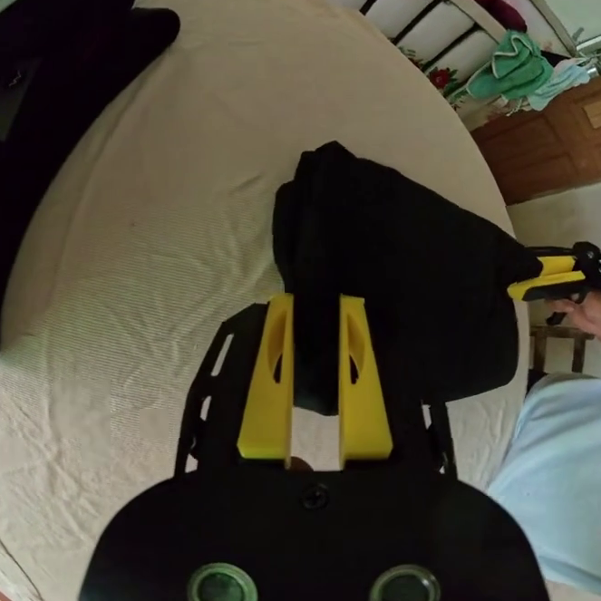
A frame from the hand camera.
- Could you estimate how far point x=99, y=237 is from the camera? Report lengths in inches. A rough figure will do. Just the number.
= 6
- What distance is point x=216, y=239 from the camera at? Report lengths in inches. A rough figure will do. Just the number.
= 7
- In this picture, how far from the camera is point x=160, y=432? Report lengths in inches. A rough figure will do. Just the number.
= 7
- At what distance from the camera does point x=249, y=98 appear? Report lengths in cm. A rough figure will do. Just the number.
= 18
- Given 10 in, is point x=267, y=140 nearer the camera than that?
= Yes
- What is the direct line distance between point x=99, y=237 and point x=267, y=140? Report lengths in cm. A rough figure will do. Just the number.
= 15
